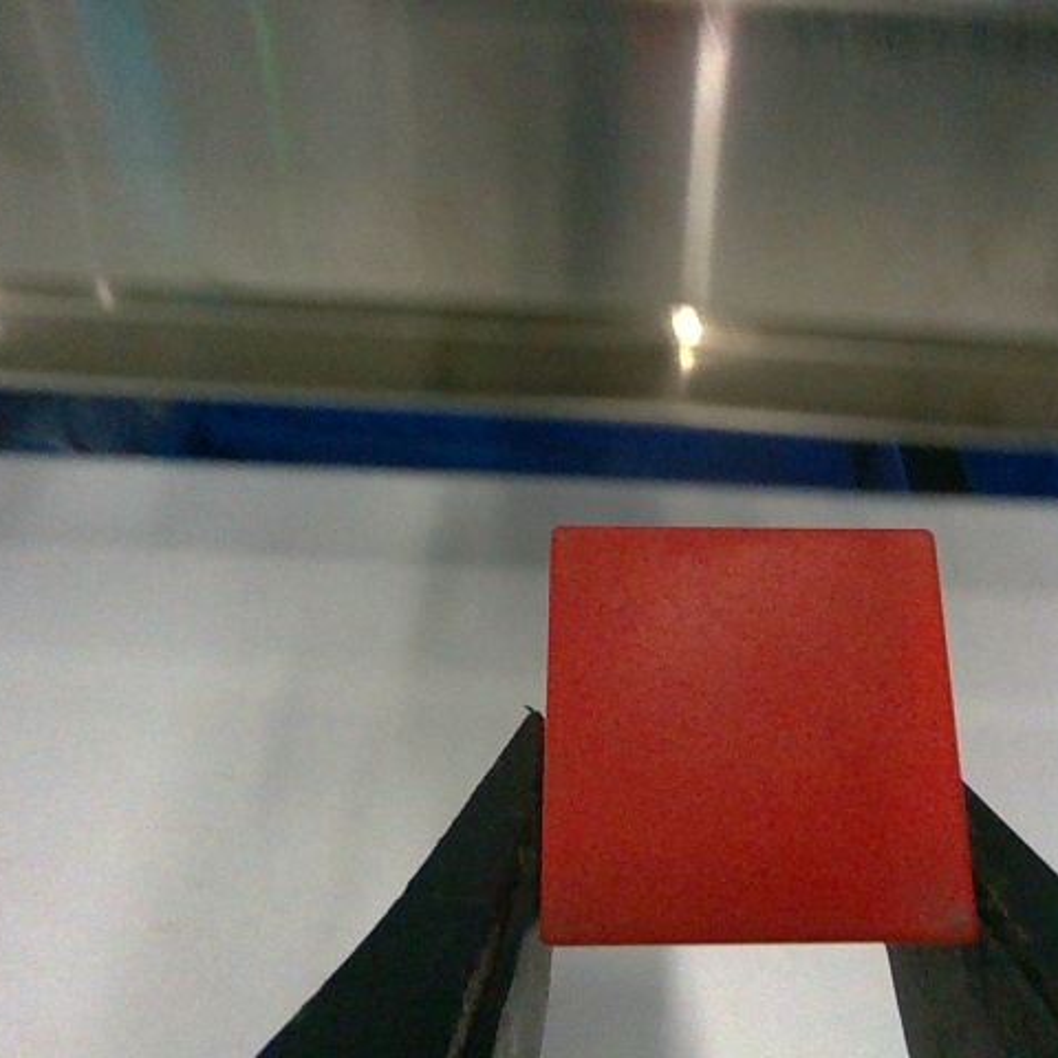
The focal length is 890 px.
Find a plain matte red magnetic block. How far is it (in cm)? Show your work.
Position in the image: (754, 781)
Edges: (545, 736), (955, 736)
Size in the image = 955 - 545 = 410 px
Physical size ≈ 3.5 cm
Distance = focal length × physical size / size in the image = 890 × 3.5 / 410 = 7.6 cm
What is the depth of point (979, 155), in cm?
17.3
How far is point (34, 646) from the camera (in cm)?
26.9
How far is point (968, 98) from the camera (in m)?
0.17
